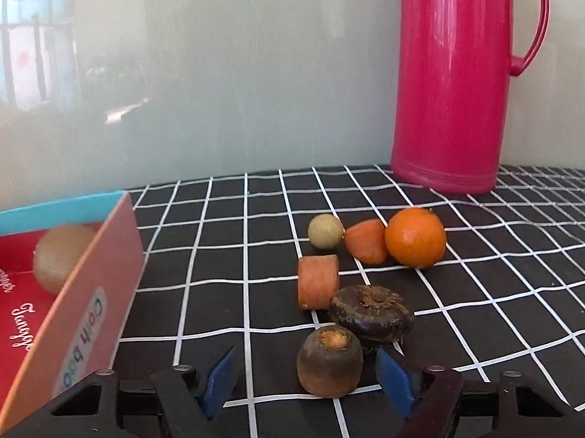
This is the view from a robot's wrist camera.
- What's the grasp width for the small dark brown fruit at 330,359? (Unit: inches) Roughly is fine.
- 1 in
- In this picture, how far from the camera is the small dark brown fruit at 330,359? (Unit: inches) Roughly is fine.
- About 6 in.
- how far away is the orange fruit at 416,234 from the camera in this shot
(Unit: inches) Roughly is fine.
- Around 9 in.
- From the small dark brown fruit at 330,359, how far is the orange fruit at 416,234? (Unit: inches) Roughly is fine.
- Somewhere around 4 in.
